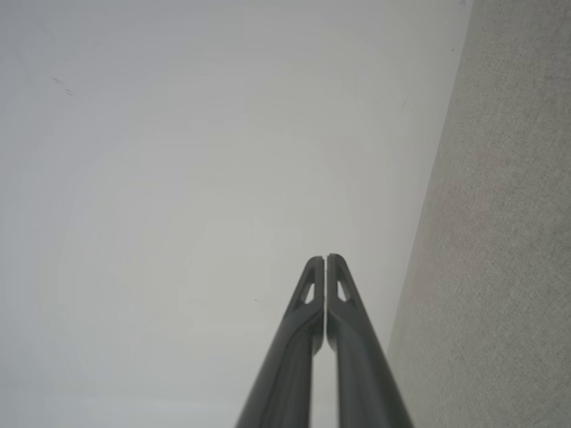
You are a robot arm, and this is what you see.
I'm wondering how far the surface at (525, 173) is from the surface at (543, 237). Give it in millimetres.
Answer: Somewhere around 46 mm.
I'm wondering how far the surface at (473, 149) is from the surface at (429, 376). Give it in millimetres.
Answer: Somewhere around 268 mm.
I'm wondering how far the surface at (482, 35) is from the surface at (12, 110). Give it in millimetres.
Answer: Somewhere around 706 mm.
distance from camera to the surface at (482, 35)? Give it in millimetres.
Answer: It's about 253 mm away.
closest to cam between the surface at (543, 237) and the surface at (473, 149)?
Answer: The surface at (543, 237) is nearer the lens.
